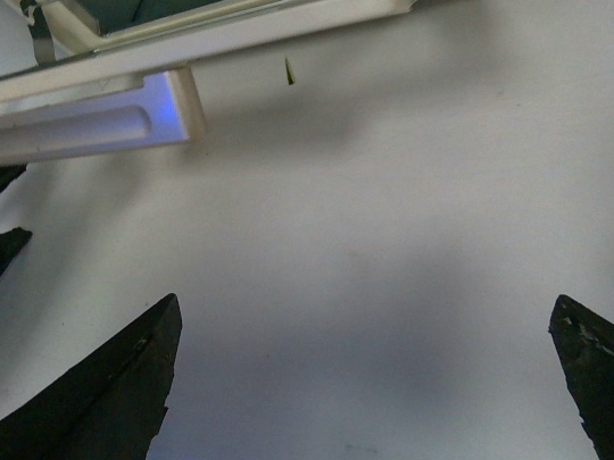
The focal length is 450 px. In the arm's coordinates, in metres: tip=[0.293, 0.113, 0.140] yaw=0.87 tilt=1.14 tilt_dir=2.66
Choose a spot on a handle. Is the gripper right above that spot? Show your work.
Handle: pixel (91, 132)
Where the gripper would land: (447, 392)
Error right in the picture ≈ -0.125 m
Error up in the picture ≈ 0.100 m
Picture right, in the arm's axes = (cos(yaw), sin(yaw)) = (cos(0.87), sin(0.87)) = (0.645, 0.764)
Picture up, in the arm's axes = (-sin(yaw), cos(yaw)) = (-0.764, 0.645)
Move = error right × picture right + error up × picture up = -0.125 × (0.645, 0.764) + 0.100 × (-0.764, 0.645) = (-0.157, -0.031) m
Goal = tip + move = (0.293, 0.113) + (-0.157, -0.031) = (0.136, 0.082) m
Length of the move = √((-0.157)² + (-0.031)²) = 0.160 m
Lined up (within 0.02 m)? 0.160 ≥ 0.02, so no
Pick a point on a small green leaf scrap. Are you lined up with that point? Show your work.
Small green leaf scrap: pixel (290, 74)
Where the gripper would land: (447, 392)
Error right in the picture ≈ -0.074 m
Error up in the picture ≈ 0.206 m
Picture right, in the arm's axes = (cos(yaw), sin(yaw)) = (cos(0.87), sin(0.87)) = (0.645, 0.764)
Picture up, in the arm's axes = (-sin(yaw), cos(yaw)) = (-0.764, 0.645)
Move = error right × picture right + error up × picture up = -0.074 × (0.645, 0.764) + 0.206 × (-0.764, 0.645) = (-0.205, 0.076) m
Goal = tip + move = (0.293, 0.113) + (-0.205, 0.076) = (0.088, 0.189) m
Length of the move = √((-0.205)² + 0.076²) = 0.219 m
Lined up (within 0.02 m)? 0.219 ≥ 0.02, so no
